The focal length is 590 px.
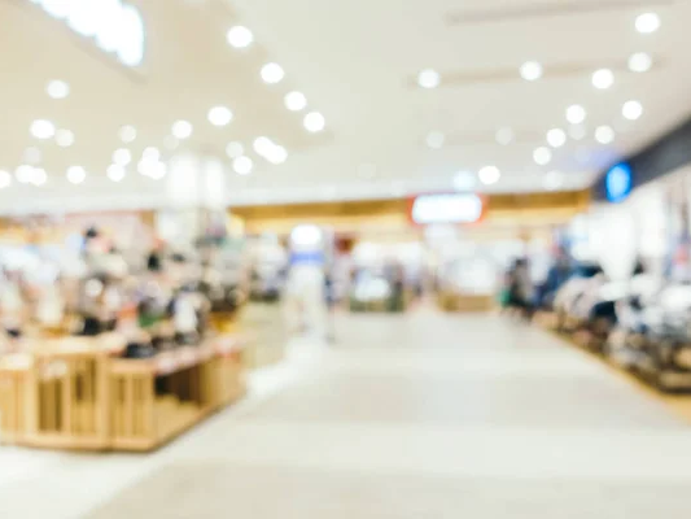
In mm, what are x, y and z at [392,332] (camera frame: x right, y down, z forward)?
(993, 1556, 12595)

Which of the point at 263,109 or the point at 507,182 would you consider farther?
the point at 507,182

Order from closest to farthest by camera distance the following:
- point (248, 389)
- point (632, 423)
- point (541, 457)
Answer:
point (541, 457)
point (632, 423)
point (248, 389)

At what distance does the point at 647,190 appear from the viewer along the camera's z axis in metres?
9.91

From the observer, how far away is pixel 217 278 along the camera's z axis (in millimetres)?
7594

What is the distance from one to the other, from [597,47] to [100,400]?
5.06 meters

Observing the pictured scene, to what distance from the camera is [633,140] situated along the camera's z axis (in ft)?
30.7

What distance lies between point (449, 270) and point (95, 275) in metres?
17.4

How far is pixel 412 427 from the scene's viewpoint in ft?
16.6

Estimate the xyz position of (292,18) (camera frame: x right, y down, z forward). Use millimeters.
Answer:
(-409, -1852, 4582)

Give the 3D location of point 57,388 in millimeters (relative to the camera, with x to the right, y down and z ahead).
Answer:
(-2331, 1046, 4852)

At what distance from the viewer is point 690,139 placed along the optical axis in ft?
26.4

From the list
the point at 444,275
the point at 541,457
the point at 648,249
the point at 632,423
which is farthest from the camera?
the point at 444,275

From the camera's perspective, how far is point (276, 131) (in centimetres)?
820

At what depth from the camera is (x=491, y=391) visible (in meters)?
6.54

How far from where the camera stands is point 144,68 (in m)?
4.55

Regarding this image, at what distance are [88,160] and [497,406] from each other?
311 inches

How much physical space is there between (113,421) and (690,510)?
3945mm

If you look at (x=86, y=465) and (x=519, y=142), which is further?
(x=519, y=142)

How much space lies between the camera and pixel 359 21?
4620mm

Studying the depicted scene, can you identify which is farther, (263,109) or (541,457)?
(263,109)

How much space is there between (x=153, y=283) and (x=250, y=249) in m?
4.49

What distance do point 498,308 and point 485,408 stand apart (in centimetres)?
1488
